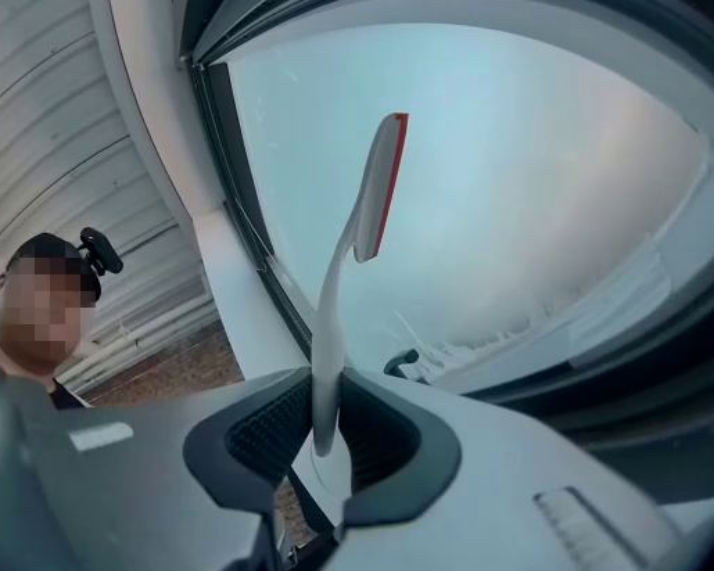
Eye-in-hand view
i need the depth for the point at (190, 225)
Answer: 1201 mm
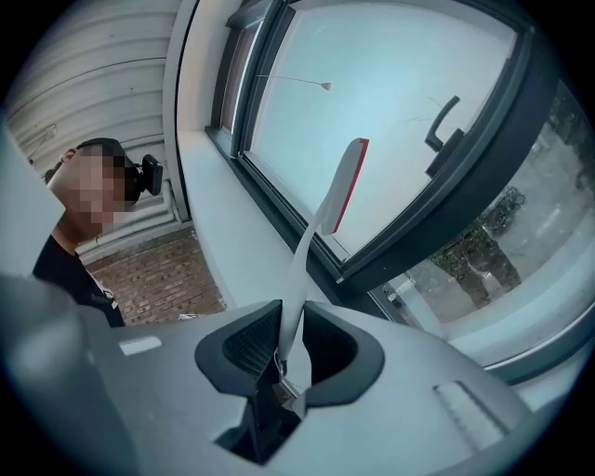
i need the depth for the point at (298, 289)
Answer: 98 mm
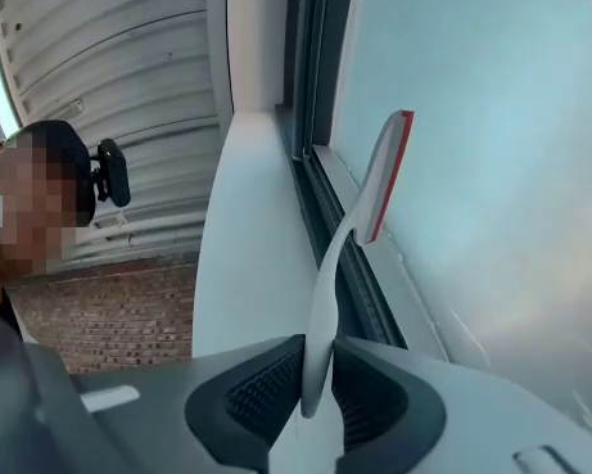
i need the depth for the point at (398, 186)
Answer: 264 mm
